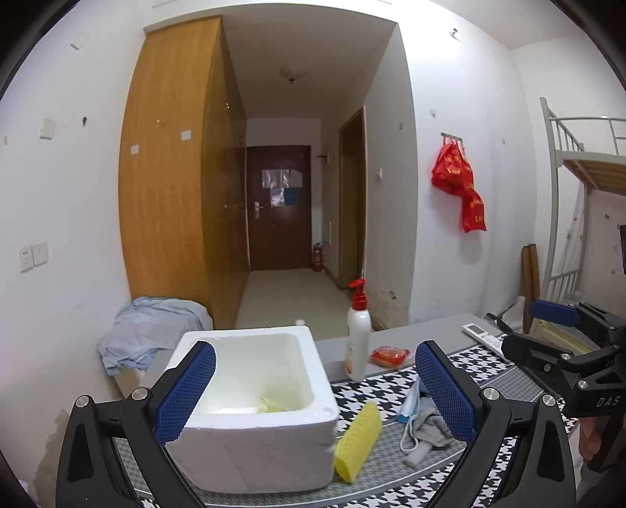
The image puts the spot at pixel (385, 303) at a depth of 1.88 meters.
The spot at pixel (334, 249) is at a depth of 3.28 meters.
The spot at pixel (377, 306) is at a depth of 2.03 meters.
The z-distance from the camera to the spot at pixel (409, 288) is 1.52 meters.
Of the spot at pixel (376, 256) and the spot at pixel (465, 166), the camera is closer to the spot at pixel (465, 166).
